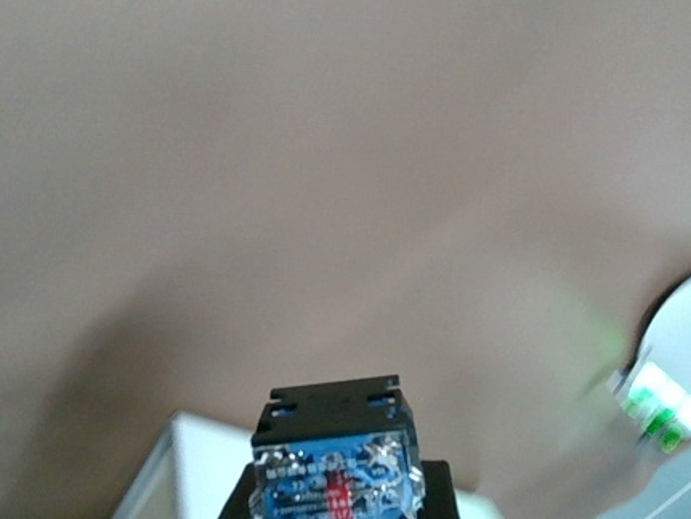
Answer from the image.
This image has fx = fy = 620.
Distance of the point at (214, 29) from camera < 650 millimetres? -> yes
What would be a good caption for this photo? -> A black and clear device with blue and red parts in front of a plain beige-grey surface.
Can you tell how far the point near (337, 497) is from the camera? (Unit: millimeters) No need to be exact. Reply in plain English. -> The camera is 130 millimetres from the point near (337, 497).
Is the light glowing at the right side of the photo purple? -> No, it's green.
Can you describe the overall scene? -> A plain, beige-grey surface fills most of the view, with soft shadows across it. At the bottom is a black and clear device with blue and red parts inside, with a pale object behind it. On the right, a rounded white object sits near a bright green glow.
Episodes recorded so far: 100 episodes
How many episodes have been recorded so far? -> 100 episodes
